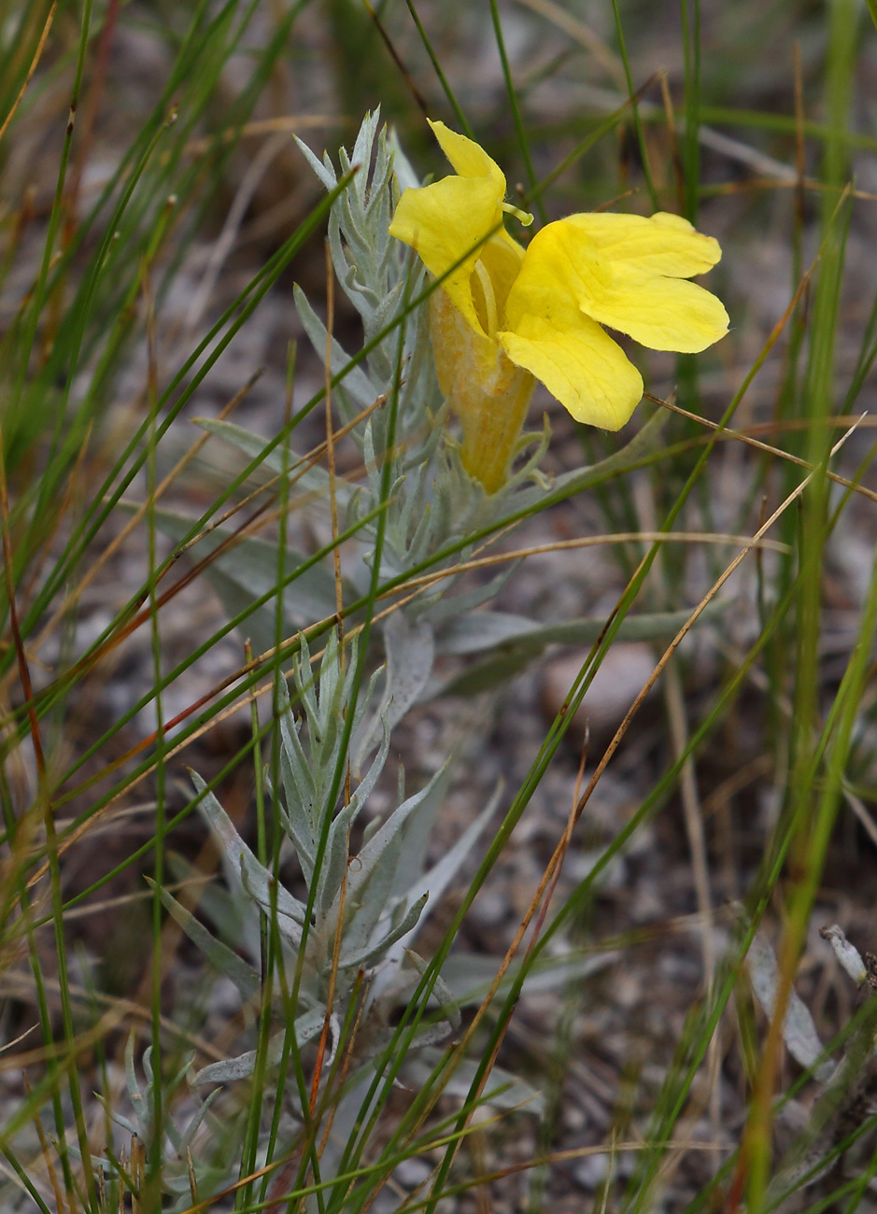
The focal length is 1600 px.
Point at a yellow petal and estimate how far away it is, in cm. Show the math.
Position in the image: (615, 292)
Edge pixels: (525, 259), (724, 331)
Size in pixels = sqrt((724 - 525)**2 + (331 - 259)**2) = 212 px
Actual size ~ 2.3 cm
Distance = focal length * actual size / size in pixels = 1600 * 2.3 / 212 = 17.4 cm
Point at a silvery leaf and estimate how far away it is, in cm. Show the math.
Position in the image: (250, 866)
Edge pixels: (190, 772), (300, 938)
Size in pixels = sqrt((300 - 190)**2 + (938 - 772)**2) = 199 px
Actual size ~ 2.1 cm
Distance = focal length * actual size / size in pixels = 1600 * 2.1 / 199 = 16.9 cm
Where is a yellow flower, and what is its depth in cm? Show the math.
Position in the image: (546, 304)
Edge pixels: (390, 232), (707, 345)
Size in pixels = sqrt((707 - 390)**2 + (345 - 232)**2) = 337 px
Actual size ~ 3.6 cm
Distance = focal length * actual size / size in pixels = 1600 * 3.6 / 337 = 17.1 cm
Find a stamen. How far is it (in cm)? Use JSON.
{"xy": [488, 298], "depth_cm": 17.7}
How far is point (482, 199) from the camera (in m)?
0.17
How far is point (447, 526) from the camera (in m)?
0.19
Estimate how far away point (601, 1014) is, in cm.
22.3
